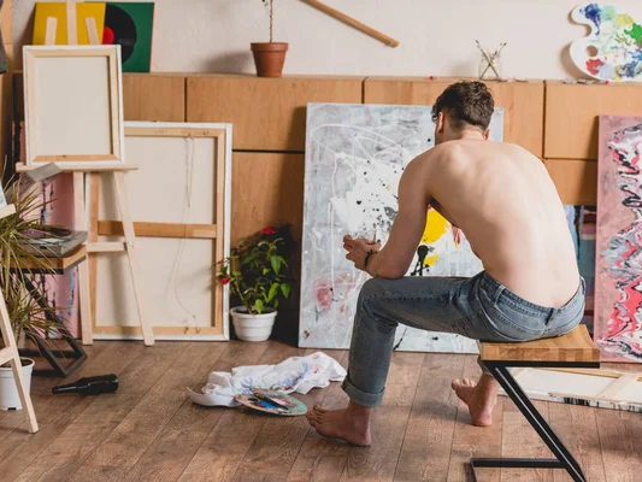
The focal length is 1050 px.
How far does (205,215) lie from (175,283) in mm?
335

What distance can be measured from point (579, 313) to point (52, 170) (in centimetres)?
232

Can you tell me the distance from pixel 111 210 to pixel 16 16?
1.14 meters

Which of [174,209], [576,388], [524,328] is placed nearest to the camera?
[524,328]

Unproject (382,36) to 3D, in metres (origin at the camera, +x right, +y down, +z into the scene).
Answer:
(0.28, -0.94, 4.86)

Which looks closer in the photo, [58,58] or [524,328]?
[524,328]

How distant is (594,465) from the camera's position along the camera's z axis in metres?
3.25

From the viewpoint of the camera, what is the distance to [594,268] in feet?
14.9

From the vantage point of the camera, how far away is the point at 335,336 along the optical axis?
15.0ft

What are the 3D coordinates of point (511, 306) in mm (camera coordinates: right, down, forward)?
(526, 182, 2923)

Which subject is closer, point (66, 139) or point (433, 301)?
point (433, 301)

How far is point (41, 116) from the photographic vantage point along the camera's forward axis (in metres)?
4.47

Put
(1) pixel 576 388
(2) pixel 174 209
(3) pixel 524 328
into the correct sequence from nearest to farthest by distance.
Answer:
(3) pixel 524 328
(1) pixel 576 388
(2) pixel 174 209

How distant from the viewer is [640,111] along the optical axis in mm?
4488

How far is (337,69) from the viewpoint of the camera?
4.94m

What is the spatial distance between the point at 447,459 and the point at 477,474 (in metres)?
0.14

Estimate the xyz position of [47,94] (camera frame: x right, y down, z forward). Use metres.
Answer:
(-1.16, -0.62, 4.47)

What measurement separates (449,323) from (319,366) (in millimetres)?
1152

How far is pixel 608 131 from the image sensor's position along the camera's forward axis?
446cm

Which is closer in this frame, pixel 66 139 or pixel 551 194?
pixel 551 194

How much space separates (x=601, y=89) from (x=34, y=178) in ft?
7.87

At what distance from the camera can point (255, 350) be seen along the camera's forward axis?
4.54m

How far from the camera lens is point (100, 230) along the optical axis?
4695 mm
